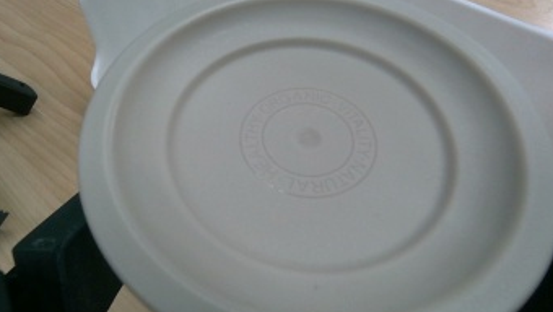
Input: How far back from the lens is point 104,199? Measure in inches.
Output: About 2.5 inches.
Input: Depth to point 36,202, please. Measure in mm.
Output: About 208 millimetres.
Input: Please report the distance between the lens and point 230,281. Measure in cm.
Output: About 5.9 centimetres.
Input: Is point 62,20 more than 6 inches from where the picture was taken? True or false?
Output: True.
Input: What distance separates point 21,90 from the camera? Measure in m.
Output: About 0.234 metres.
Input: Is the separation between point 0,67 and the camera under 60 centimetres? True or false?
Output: True.
